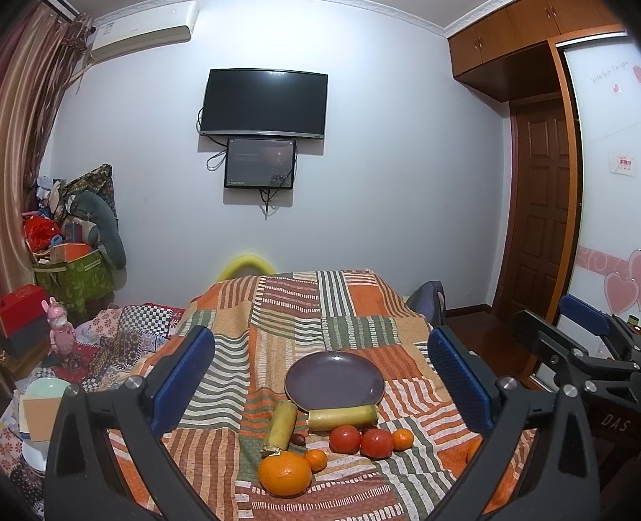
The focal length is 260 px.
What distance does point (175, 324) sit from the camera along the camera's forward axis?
32.45 inches

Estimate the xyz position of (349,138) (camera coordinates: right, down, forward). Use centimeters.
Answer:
(18.1, -74.7, 145.2)

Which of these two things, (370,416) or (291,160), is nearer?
(370,416)

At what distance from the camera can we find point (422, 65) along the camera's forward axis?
139.3cm

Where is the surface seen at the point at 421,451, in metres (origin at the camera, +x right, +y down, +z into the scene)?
(0.148, 0.283, 0.281)

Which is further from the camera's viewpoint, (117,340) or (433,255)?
(433,255)

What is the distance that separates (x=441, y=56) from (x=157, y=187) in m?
2.280

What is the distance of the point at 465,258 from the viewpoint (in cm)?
187.8

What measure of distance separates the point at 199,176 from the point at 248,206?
1.150 feet

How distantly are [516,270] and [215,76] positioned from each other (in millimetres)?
2627

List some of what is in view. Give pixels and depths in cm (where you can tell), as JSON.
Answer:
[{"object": "cloth-covered table", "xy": [280, 319], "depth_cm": 66.6}, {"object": "small dark fruit", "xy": [297, 438], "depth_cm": 31.4}, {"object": "empty purple plate", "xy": [334, 380], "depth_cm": 47.5}, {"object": "bowl", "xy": [45, 392]}, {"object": "pink toy", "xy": [61, 334]}]

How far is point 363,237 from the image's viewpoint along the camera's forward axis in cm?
163.2

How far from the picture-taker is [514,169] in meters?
1.647

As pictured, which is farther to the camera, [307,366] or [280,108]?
[280,108]

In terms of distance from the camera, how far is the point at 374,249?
1.670 meters

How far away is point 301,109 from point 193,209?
0.850 meters

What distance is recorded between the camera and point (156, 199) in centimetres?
128.5

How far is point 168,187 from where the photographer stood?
1.288m
